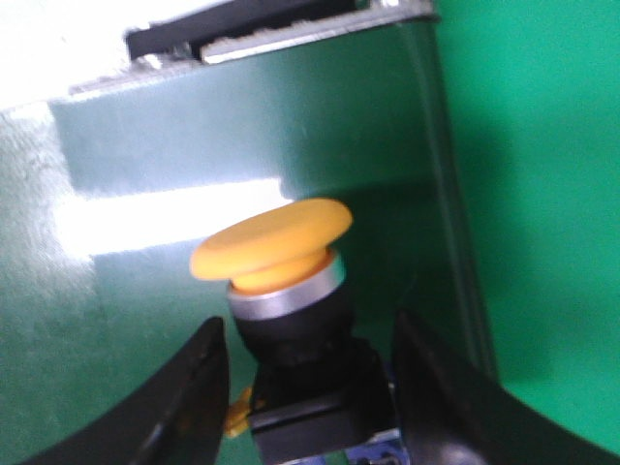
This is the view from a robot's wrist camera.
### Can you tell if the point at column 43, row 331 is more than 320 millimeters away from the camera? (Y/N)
N

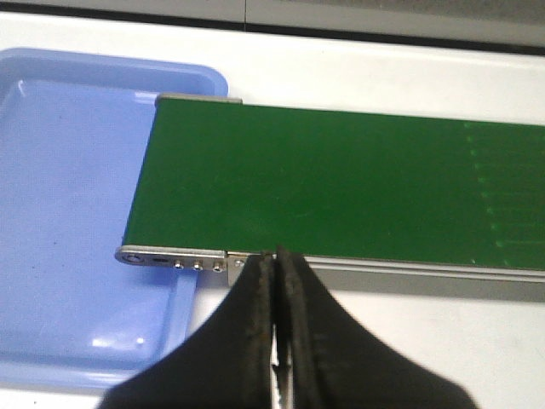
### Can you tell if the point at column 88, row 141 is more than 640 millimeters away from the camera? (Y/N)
N

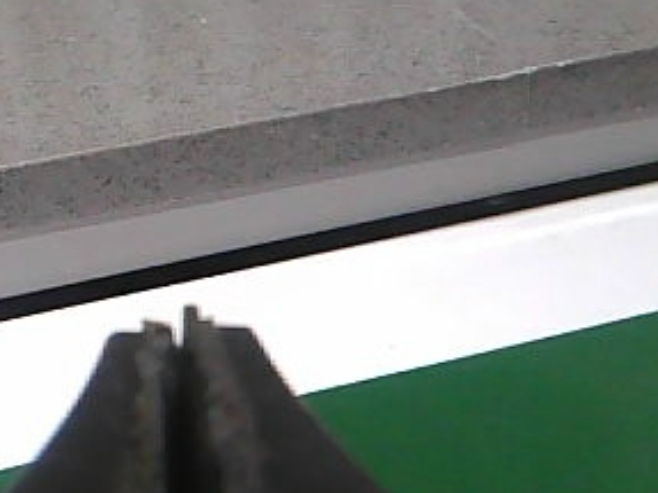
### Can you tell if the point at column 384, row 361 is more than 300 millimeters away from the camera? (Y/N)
Y

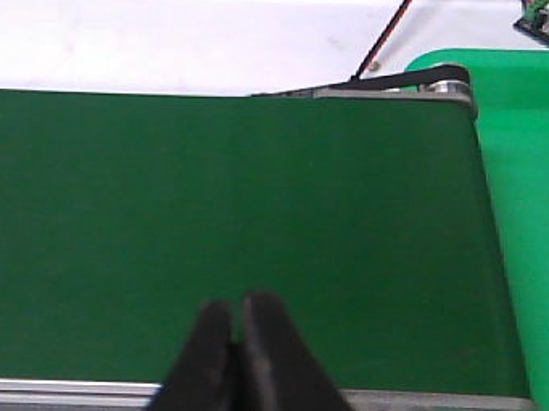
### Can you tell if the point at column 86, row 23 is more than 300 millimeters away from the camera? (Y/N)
Y

